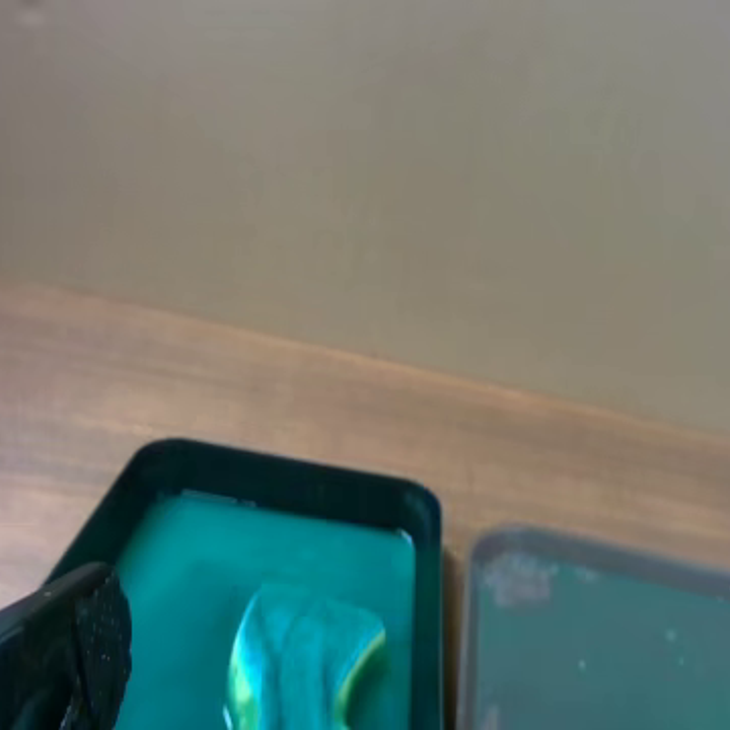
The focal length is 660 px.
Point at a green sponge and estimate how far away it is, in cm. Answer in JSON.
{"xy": [309, 637], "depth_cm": 31.6}
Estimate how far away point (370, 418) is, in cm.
56.1
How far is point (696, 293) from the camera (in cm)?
60.6
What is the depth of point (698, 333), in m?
0.624
